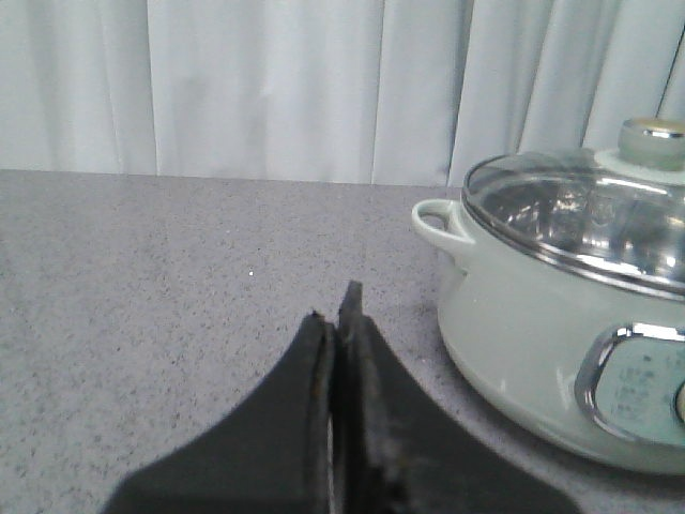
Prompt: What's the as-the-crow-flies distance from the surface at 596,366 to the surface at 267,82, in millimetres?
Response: 575mm

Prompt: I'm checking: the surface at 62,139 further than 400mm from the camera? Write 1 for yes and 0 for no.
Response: 1

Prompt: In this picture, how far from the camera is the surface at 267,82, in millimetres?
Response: 730mm

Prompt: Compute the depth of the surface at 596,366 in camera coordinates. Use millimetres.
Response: 293mm

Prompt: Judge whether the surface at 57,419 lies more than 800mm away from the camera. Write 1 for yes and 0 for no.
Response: 0

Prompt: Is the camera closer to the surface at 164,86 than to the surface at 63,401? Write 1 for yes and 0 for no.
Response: 0

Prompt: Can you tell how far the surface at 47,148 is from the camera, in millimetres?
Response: 768mm

